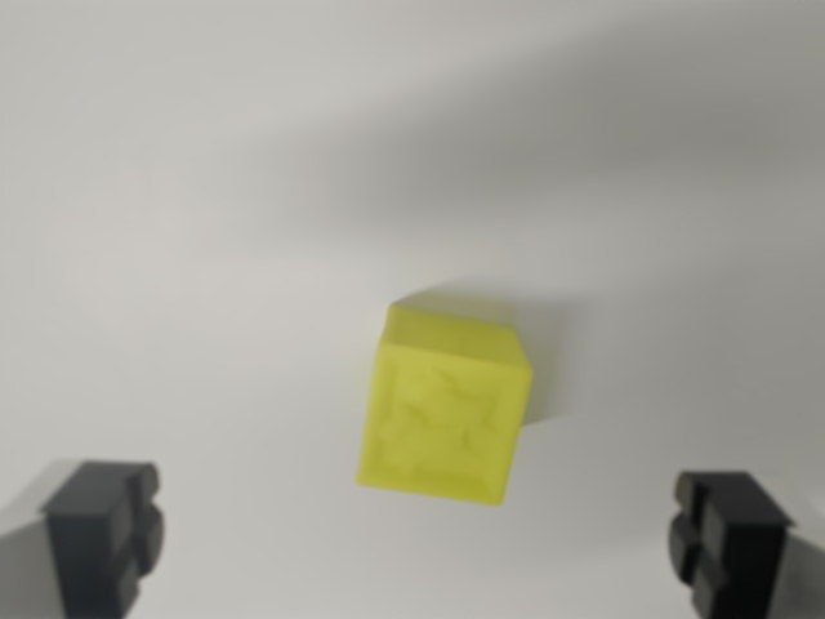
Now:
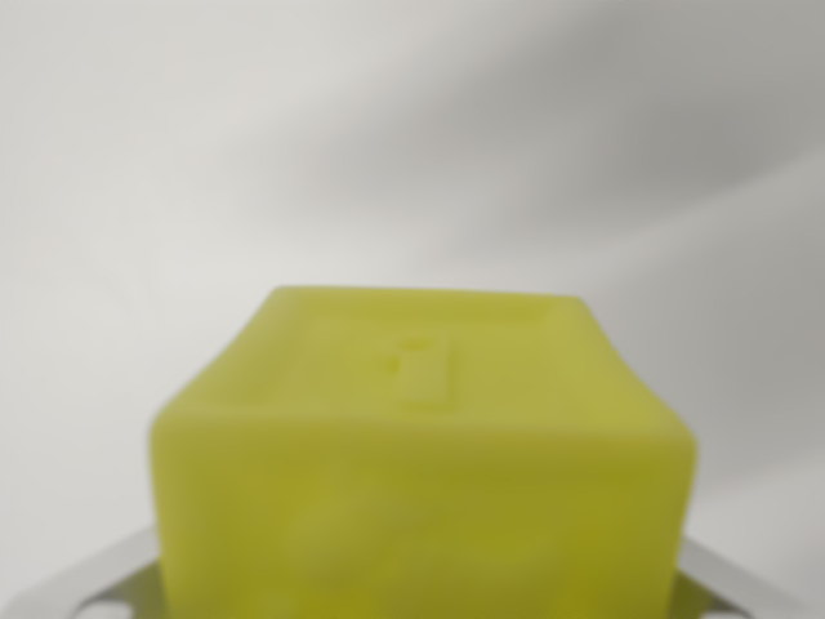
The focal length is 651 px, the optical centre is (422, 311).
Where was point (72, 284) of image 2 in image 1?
[77, 356]
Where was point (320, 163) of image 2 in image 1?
[346, 276]
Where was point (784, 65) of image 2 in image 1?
[807, 251]
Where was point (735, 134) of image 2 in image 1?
[751, 308]
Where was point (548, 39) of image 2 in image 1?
[586, 195]
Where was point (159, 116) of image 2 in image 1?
[193, 210]
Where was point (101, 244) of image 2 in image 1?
[113, 322]
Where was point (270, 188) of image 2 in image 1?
[292, 293]
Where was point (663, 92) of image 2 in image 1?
[688, 259]
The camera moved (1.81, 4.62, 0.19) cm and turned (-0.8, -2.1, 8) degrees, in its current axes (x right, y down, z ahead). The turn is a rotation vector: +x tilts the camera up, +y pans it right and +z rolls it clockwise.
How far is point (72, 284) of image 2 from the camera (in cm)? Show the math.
Same point in image 1: (77, 356)
Lens distortion: small
With the camera's turn undone = (77, 356) rotated by (0.8, 2.1, -8) degrees = (116, 391)
Shift in y = 391 - 284 = 107 px
Pixels from centre = 391 - 311 = 80 px
Depth = (focal length * move down - pixels from centre * move ahead) / shift = (651 * 4.62 - 80 * 0.19) / 107 = (3007.62 - 15.2) / 107 = 2992.42 / 107 = 28.0 cm
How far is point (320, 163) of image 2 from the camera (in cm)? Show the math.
Same point in image 1: (346, 276)
Lens distortion: small
With the camera's turn undone = (346, 276) rotated by (0.8, 2.1, -8) degrees = (365, 276)
Shift in y = 276 - 163 = 113 px
Pixels from centre = 276 - 311 = -35 px
Depth = (focal length * move down - pixels from centre * move ahead) / shift = (651 * 4.62 - (-35) * 0.19) / 113 = (3007.62 - (-6.65)) / 113 = 3014.27 / 113 = 26.7 cm
